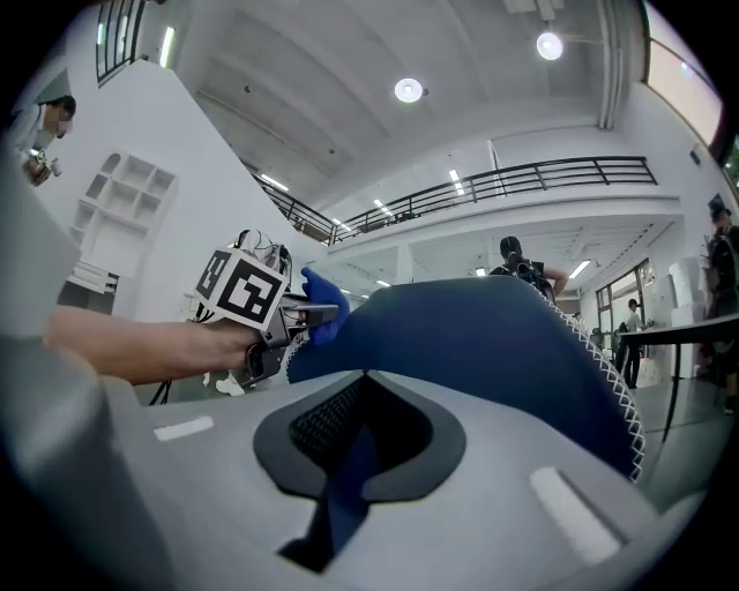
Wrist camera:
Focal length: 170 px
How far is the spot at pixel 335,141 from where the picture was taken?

4.47 m

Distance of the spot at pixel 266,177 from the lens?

5.65 m

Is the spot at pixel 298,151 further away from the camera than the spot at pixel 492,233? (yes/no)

yes

